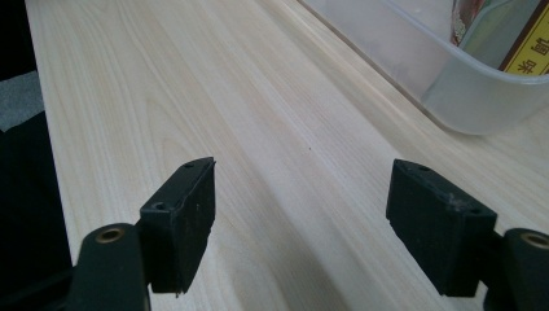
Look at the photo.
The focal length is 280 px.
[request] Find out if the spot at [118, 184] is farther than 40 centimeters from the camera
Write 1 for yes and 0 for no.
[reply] 0
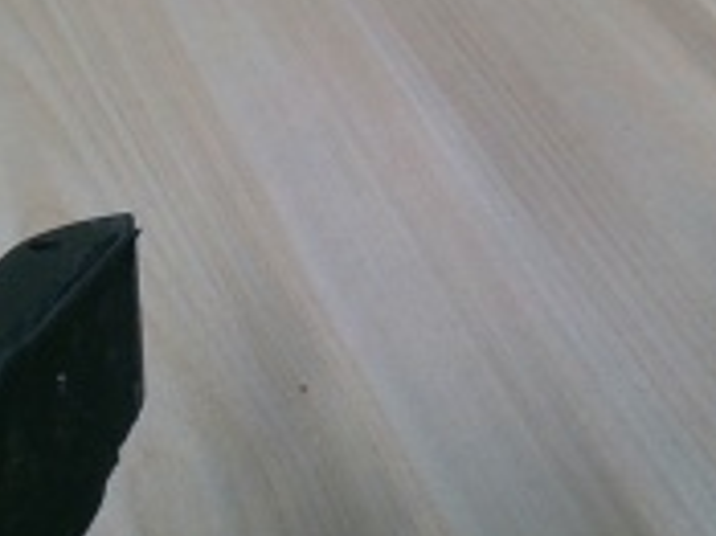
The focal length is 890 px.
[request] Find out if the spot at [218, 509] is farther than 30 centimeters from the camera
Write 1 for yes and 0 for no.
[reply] 0
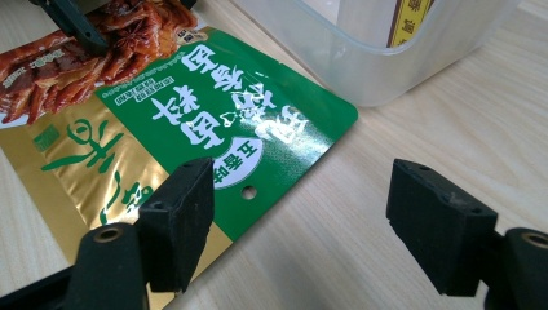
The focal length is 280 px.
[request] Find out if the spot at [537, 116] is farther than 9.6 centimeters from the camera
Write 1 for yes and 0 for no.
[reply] 1
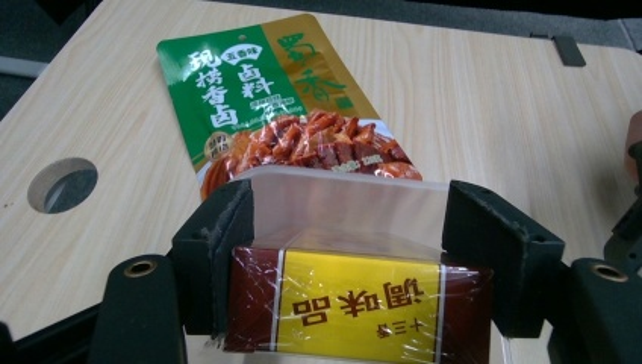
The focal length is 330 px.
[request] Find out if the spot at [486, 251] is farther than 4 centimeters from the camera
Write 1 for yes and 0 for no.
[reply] 1
